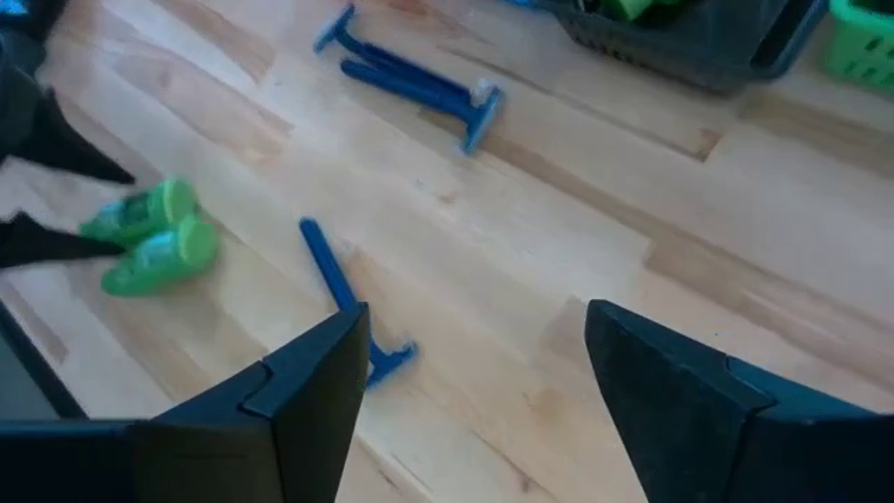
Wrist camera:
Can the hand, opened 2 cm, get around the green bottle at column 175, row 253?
no
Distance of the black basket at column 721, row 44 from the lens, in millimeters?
roughly 221 mm
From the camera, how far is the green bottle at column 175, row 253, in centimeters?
roughly 29.4 cm
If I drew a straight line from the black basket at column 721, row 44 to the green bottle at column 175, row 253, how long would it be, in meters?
roughly 0.335 m
